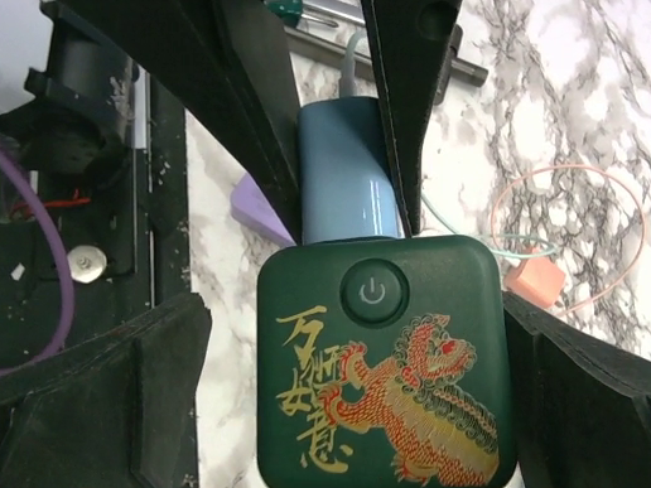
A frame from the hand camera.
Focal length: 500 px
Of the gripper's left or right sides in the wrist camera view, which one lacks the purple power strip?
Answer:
right
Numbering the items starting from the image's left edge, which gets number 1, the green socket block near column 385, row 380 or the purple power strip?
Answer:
the purple power strip
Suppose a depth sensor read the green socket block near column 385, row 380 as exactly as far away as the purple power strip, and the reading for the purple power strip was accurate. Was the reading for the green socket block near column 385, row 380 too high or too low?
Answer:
too high
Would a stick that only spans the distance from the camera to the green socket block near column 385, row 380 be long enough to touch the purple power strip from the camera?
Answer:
no
